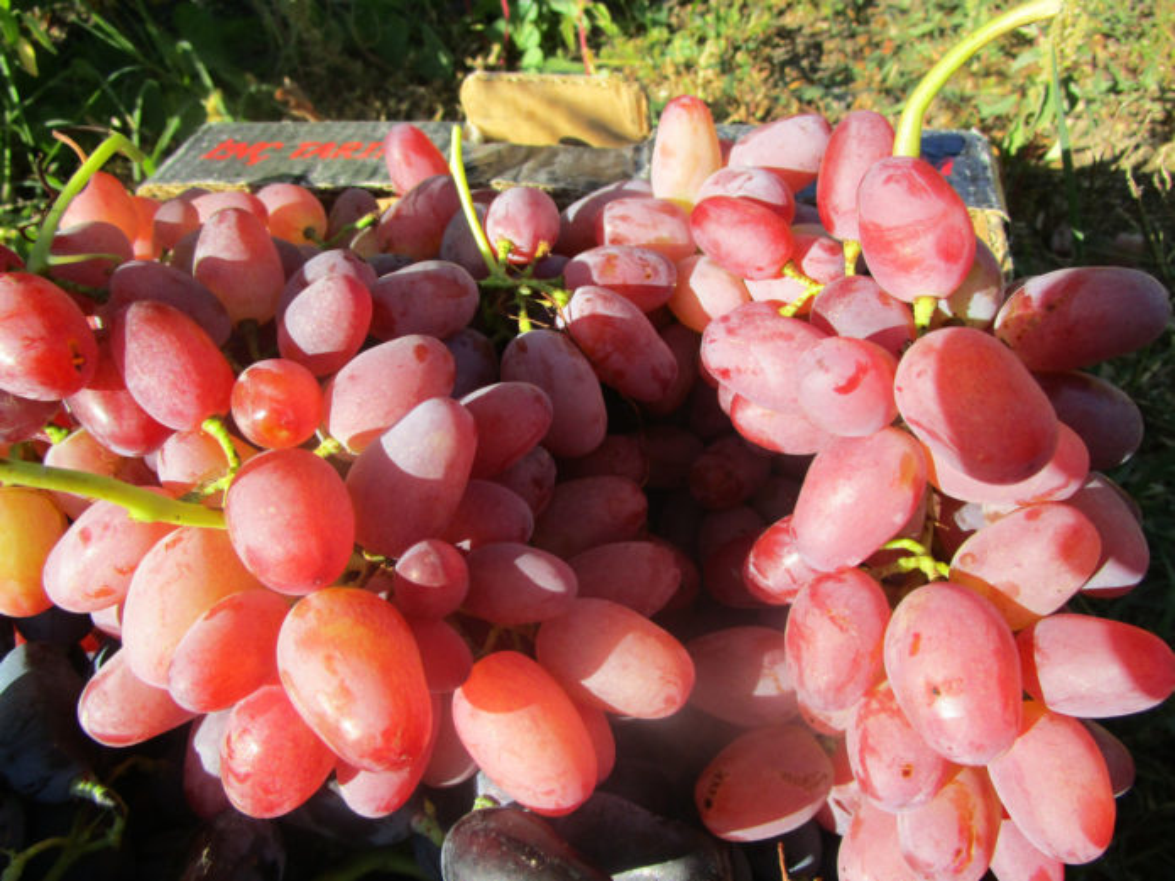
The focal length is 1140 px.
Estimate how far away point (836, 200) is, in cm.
23.0
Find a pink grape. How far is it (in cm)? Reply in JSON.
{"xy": [357, 677], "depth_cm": 17.1}
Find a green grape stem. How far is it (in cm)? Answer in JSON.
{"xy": [469, 202], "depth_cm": 25.1}
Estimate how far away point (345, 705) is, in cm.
17.1
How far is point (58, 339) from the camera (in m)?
0.19
